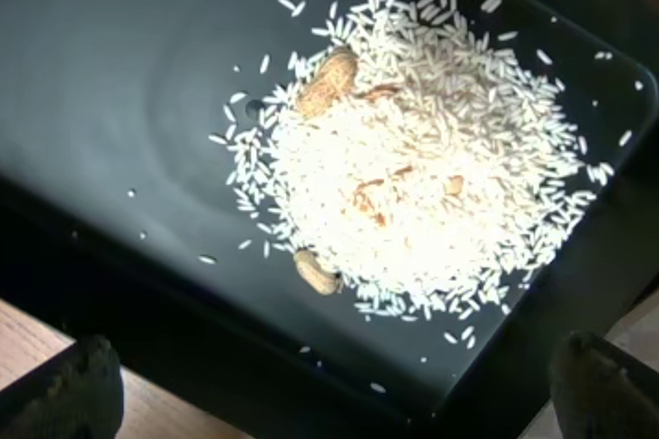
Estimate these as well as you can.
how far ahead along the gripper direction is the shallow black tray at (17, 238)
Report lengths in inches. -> About 4.8 in
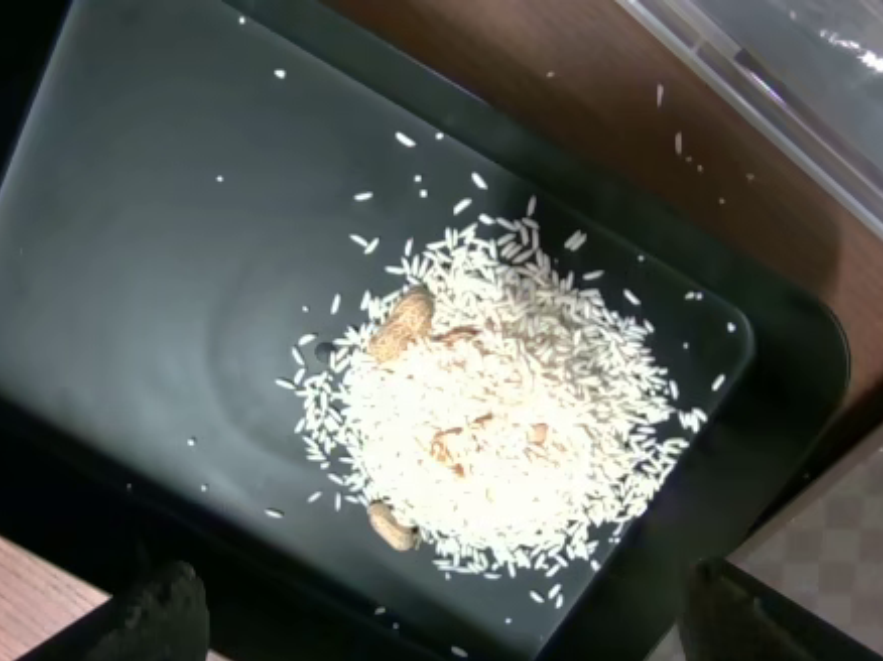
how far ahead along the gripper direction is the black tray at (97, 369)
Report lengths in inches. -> About 5.4 in
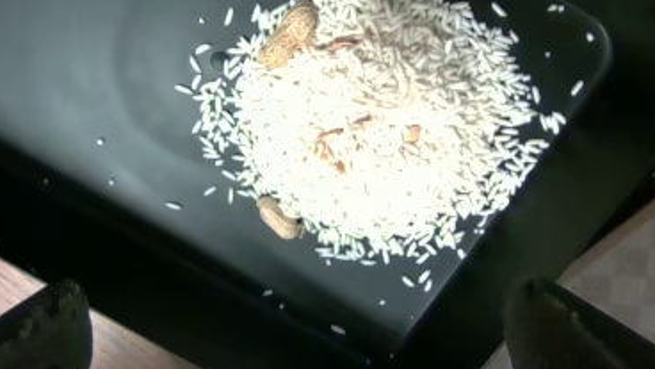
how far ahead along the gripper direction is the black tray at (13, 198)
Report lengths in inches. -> About 4.7 in
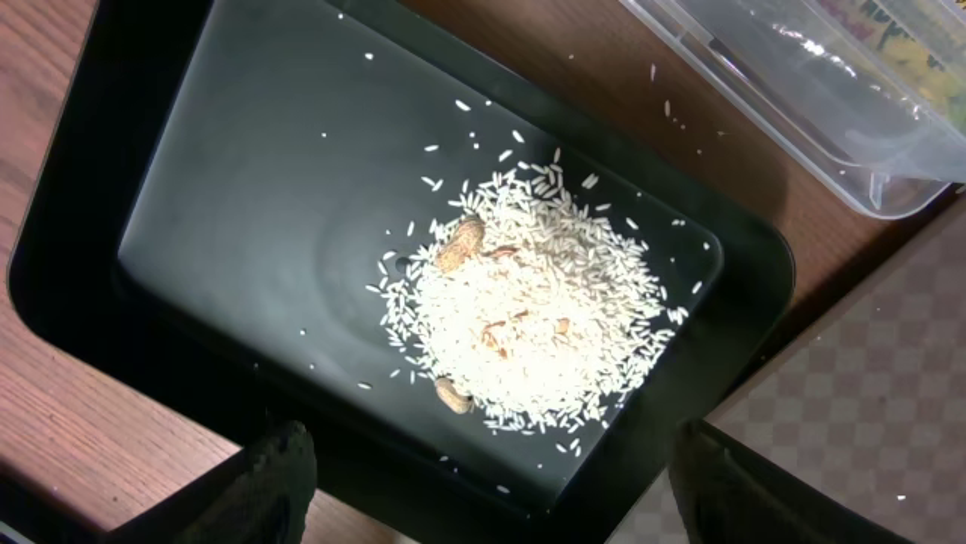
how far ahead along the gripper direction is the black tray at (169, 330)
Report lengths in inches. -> About 5.2 in
